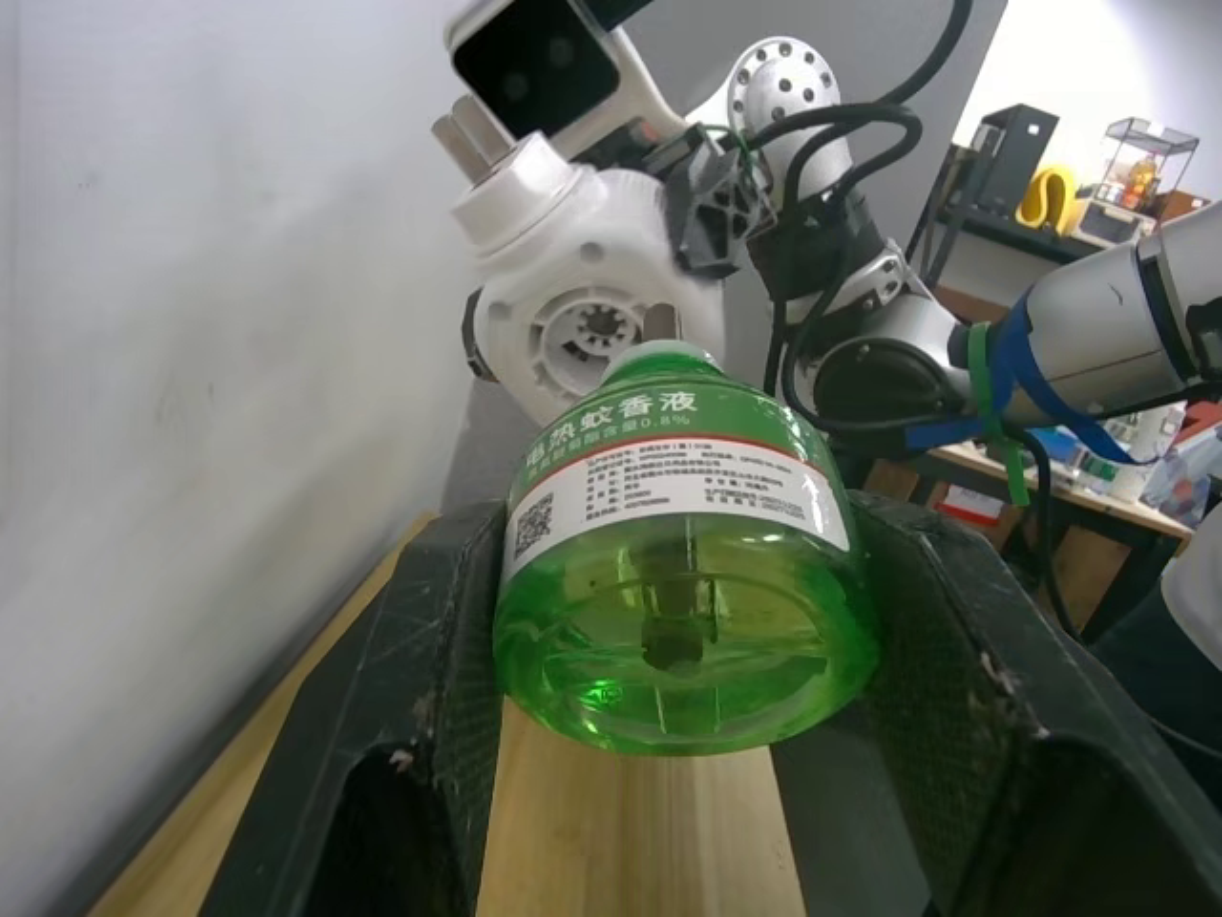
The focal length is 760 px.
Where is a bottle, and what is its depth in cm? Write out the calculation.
Location: (684, 612)
Endpoints: (506, 548), (858, 548)
Size in pixels = 858 - 506 = 352 px
Actual size ≈ 3.6 cm
Distance = focal length * actual size / size in pixels = 760 * 3.6 / 352 = 7.8 cm
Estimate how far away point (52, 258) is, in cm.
18.3
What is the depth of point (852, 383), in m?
0.34
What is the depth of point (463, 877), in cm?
6.5
